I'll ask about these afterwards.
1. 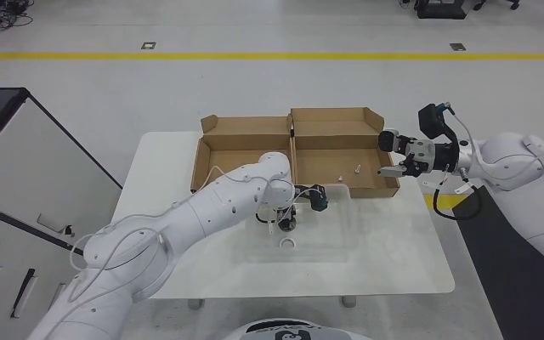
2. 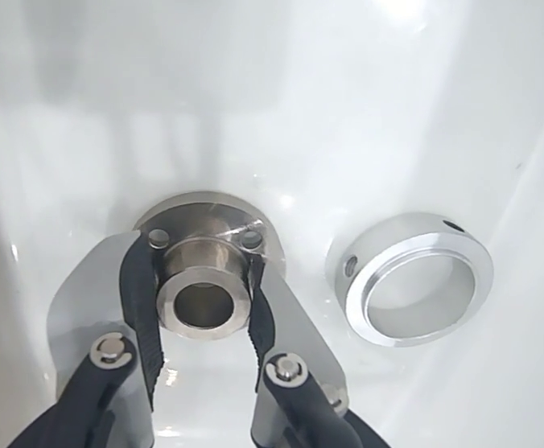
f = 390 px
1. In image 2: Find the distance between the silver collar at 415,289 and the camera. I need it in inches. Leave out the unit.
5.9
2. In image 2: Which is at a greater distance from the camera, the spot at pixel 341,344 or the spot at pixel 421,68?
spot at pixel 341,344
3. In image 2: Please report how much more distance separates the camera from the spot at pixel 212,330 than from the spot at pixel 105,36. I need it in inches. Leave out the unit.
1.0
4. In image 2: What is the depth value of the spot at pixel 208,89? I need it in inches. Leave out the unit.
4.3
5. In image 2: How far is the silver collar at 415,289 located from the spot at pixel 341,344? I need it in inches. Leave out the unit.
1.5
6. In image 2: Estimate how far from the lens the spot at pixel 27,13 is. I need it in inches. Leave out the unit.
3.7
